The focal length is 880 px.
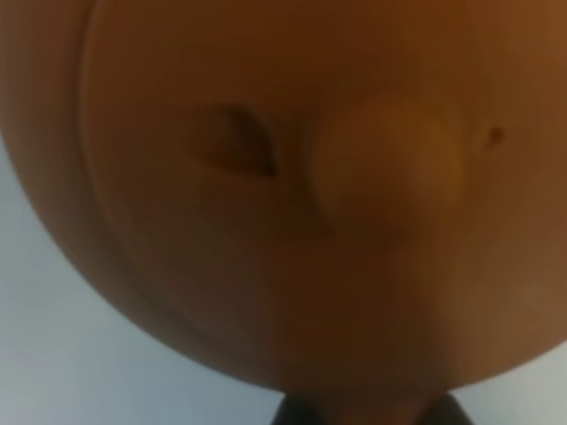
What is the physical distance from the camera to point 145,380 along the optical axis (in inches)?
10.32

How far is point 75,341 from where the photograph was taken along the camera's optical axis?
25.5cm

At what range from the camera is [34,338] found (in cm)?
25.6

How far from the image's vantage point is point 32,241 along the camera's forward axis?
0.24 metres

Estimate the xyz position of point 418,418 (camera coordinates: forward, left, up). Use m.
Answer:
(0.108, -0.017, -0.025)

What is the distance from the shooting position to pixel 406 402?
104 millimetres

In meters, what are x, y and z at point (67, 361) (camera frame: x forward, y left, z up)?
(0.260, 0.061, -0.042)

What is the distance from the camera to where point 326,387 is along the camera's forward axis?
4.05 inches

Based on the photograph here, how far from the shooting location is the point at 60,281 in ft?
0.80

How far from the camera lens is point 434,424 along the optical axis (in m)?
0.11

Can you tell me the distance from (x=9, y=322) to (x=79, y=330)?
0.02 m

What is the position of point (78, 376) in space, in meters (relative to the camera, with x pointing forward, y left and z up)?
(0.263, 0.059, -0.047)

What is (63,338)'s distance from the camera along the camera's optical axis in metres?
0.26
